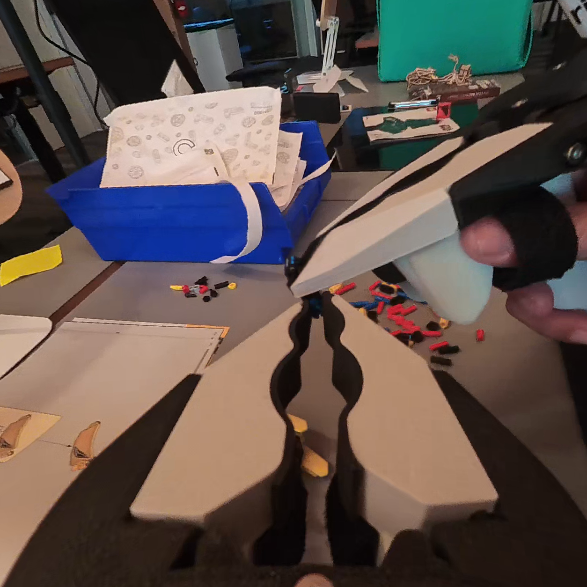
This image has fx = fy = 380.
Estimate the distance between the camera and the blue bin at 184,222. Reply in plain English.
Answer: From the lens, the blue bin at 184,222 is about 0.45 m away.
what depth is the spot at pixel 521,66 at
Reply in plain English.
Answer: The picture puts the spot at pixel 521,66 at a depth of 1.07 m.
Need depth of the spot at pixel 112,259 from the camera. Reply in plain English.
Answer: The spot at pixel 112,259 sits 0.54 m from the camera.
Give me the range from the camera to the spot at pixel 149,511. Reply in plain English.
Answer: The camera depth at the spot at pixel 149,511 is 0.06 m.
Order the spot at pixel 97,56 and the spot at pixel 487,223 by distance to the camera: which is closest? Reply in plain English.
Answer: Checking the spot at pixel 97,56 against the spot at pixel 487,223, the one with less depth is the spot at pixel 487,223.
Depth to the spot at pixel 344,561, please. Reply in plain English.
Answer: The camera depth at the spot at pixel 344,561 is 0.19 m.
Estimate the camera's range to the spot at pixel 212,130. Reply in plain English.
Answer: Relative to the camera, the spot at pixel 212,130 sits at a depth of 0.53 m.
